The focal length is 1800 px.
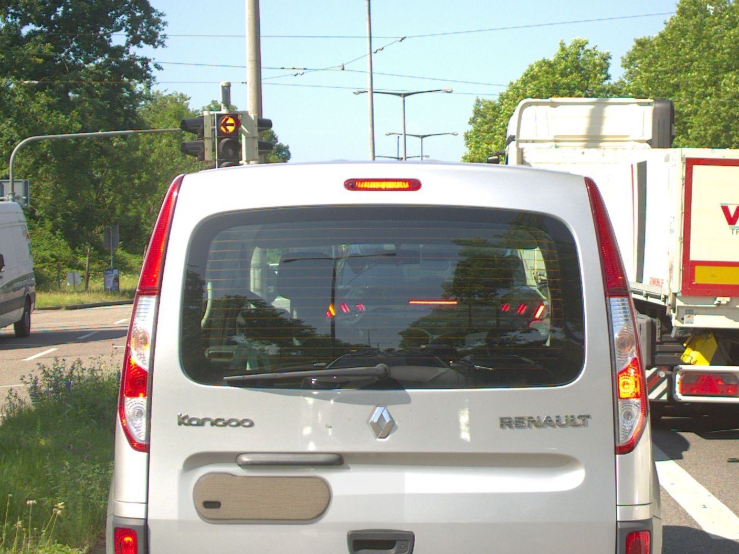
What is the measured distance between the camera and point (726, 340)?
13.1 m

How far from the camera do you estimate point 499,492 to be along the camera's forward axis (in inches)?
212

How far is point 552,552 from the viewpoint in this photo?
5.35 metres

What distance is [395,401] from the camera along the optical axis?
531cm

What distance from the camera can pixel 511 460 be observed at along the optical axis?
5331mm

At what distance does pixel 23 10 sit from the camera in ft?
227

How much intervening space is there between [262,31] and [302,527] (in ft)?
62.6

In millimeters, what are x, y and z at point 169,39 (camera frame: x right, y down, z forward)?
(-8335, -9858, 75130)

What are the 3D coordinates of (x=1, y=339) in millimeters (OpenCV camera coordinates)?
(-6501, 1105, 31944)

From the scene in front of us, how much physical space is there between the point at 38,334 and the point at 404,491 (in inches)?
1210

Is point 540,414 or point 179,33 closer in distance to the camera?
point 540,414

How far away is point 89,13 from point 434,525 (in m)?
70.8

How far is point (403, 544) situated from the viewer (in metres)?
5.28

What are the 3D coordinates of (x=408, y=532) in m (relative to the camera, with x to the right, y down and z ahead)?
(0.12, 0.76, 5.36)

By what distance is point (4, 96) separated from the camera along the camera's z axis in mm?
67306

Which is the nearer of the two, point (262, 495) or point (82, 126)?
point (262, 495)

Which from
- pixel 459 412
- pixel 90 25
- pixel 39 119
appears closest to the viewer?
pixel 459 412

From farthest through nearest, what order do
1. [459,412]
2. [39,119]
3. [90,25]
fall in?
[90,25]
[39,119]
[459,412]

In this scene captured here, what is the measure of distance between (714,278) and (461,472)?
24.0 feet

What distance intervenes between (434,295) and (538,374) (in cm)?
40

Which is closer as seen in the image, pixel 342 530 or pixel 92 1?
pixel 342 530

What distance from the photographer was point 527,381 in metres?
5.42

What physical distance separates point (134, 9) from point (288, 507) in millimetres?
71437
